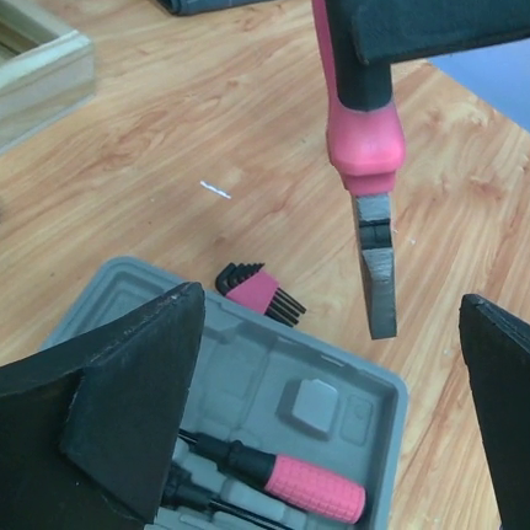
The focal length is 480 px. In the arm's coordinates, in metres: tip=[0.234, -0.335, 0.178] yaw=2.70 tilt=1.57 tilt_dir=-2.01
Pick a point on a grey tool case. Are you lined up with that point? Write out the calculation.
Grey tool case: at (277, 389)
Going straight down, the gripper lands at: (239, 439)
Gap right in the image ≈ 0.020 m
Gap up in the image ≈ 0.035 m
Image right, in the arm's axes = (cos(yaw), sin(yaw)) = (cos(2.70), sin(2.70)) = (-0.904, 0.427)
Image up, in the arm's axes = (-sin(yaw), cos(yaw)) = (-0.427, -0.904)
Move = gap right × image right + gap up × image up = 0.020 × (-0.904, 0.427) + 0.035 × (-0.427, -0.904) = (-0.033, -0.023) m
Goal = tip + move = (0.234, -0.335) + (-0.033, -0.023) = (0.201, -0.358) m
Length of the move = √((-0.033)² + (-0.023)²) = 0.040 m
Lined up (within 0.02 m)? 0.040 ≥ 0.02, so no
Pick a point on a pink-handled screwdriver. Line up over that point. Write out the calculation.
Pink-handled screwdriver: at (304, 486)
Going straight down, the gripper lands at: (239, 439)
Gap right in the image ≈ 0.036 m
Gap up in the image ≈ -0.020 m
Image right, in the arm's axes = (cos(yaw), sin(yaw)) = (cos(2.70), sin(2.70)) = (-0.904, 0.427)
Image up, in the arm's axes = (-sin(yaw), cos(yaw)) = (-0.427, -0.904)
Move = gap right × image right + gap up × image up = 0.036 × (-0.904, 0.427) + (-0.020) × (-0.427, -0.904) = (-0.024, 0.033) m
Goal = tip + move = (0.234, -0.335) + (-0.024, 0.033) = (0.210, -0.302) m
Length of the move = √((-0.024)² + 0.033²) = 0.041 m
Lined up already (within 0.02 m)? 0.041 ≥ 0.02, so no
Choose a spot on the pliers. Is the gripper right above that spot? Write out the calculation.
Pliers: at (367, 148)
Going straight down, the gripper lands at: (239, 439)
Gap right in the image ≈ -0.003 m
Gap up in the image ≈ 0.026 m
Image right, in the arm's axes = (cos(yaw), sin(yaw)) = (cos(2.70), sin(2.70)) = (-0.904, 0.427)
Image up, in the arm's axes = (-sin(yaw), cos(yaw)) = (-0.427, -0.904)
Move = gap right × image right + gap up × image up = -0.003 × (-0.904, 0.427) + 0.026 × (-0.427, -0.904) = (-0.008, -0.025) m
Goal = tip + move = (0.234, -0.335) + (-0.008, -0.025) = (0.226, -0.360) m
Length of the move = √((-0.008)² + (-0.025)²) = 0.026 m
Lined up (within 0.02 m)? 0.026 ≥ 0.02, so no
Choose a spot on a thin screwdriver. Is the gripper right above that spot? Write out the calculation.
Thin screwdriver: at (181, 492)
Going straight down, the gripper lands at: (239, 439)
Gap right in the image ≈ -0.025 m
Gap up in the image ≈ -0.029 m
Image right, in the arm's axes = (cos(yaw), sin(yaw)) = (cos(2.70), sin(2.70)) = (-0.904, 0.427)
Image up, in the arm's axes = (-sin(yaw), cos(yaw)) = (-0.427, -0.904)
Move = gap right × image right + gap up × image up = -0.025 × (-0.904, 0.427) + (-0.029) × (-0.427, -0.904) = (0.035, 0.016) m
Goal = tip + move = (0.234, -0.335) + (0.035, 0.016) = (0.269, -0.319) m
Length of the move = √(0.035² + 0.016²) = 0.038 m
Lined up (within 0.02 m)? 0.038 ≥ 0.02, so no
